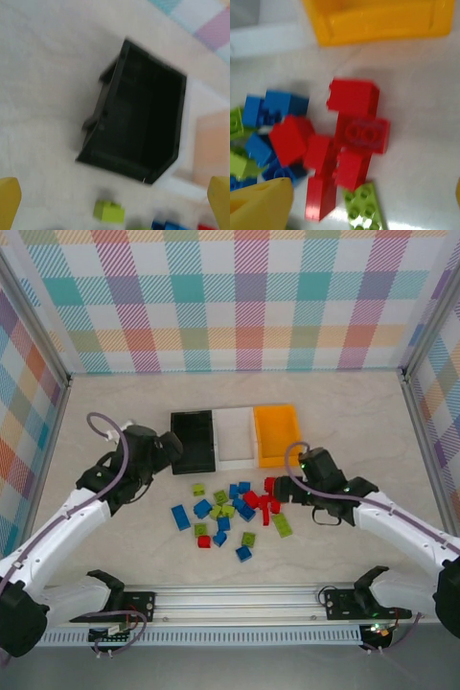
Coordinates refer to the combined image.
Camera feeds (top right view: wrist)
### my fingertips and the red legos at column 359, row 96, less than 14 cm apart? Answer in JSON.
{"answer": true}

